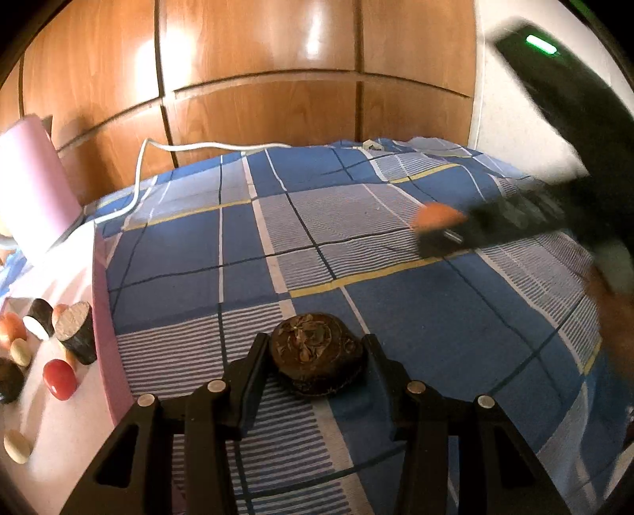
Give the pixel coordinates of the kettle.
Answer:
[34, 186]

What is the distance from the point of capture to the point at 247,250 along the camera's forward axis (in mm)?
192

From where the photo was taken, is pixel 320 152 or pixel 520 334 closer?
pixel 520 334

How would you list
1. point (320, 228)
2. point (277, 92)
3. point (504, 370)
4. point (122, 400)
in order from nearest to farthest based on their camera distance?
point (122, 400), point (504, 370), point (320, 228), point (277, 92)

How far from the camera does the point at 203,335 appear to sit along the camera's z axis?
129 mm

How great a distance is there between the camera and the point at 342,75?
37.0cm

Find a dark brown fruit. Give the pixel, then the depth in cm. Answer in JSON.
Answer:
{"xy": [317, 363], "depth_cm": 9.4}

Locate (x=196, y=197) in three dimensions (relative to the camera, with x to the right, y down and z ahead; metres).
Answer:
(-0.152, -0.100, 0.275)

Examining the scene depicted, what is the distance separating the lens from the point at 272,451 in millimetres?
81

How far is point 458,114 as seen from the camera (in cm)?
48.3

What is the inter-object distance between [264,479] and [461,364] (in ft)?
0.366

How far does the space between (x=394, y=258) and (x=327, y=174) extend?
0.189m

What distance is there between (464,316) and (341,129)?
18.47 inches

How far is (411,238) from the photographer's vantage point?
7.93 inches

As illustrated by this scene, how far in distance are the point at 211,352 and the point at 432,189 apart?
12.32 inches

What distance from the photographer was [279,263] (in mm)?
180

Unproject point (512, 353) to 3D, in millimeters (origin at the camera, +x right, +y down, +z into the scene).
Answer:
(120, 47, 106)

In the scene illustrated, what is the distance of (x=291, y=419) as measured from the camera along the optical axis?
0.093m

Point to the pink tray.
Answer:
[103,317]

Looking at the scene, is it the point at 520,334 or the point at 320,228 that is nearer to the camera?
the point at 520,334
